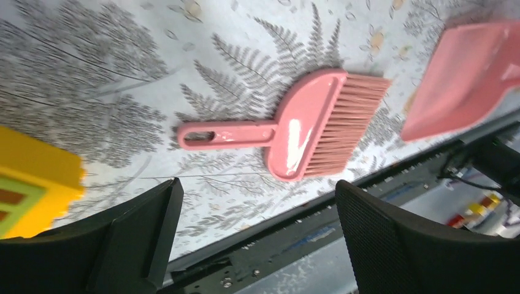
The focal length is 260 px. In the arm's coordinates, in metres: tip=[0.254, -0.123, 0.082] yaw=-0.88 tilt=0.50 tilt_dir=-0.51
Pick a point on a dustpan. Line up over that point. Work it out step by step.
Dustpan: at (471, 75)
Where the gripper would land: (216, 120)
Offset right in the image ≈ 0.334 m
Offset up in the image ≈ -0.029 m (as if seen from straight overhead; perspective puts the point's pixel above the landing spot)
Image right, in the arm's axes = (cos(yaw), sin(yaw)) = (cos(-0.88), sin(-0.88)) = (0.637, -0.771)
Image up, in the arm's axes = (-sin(yaw), cos(yaw)) = (0.771, 0.637)
Move = offset right · image right + offset up · image up = 0.334 · (0.637, -0.771) + (-0.029) · (0.771, 0.637) = (0.190, -0.276) m
Target = tip + move = (0.254, -0.123) + (0.190, -0.276) = (0.444, -0.399) m
Length of the move = √(0.190² + (-0.276)²) = 0.335 m
Lined up to begin with (within 0.02 m)? 0.335 ≥ 0.02, so no
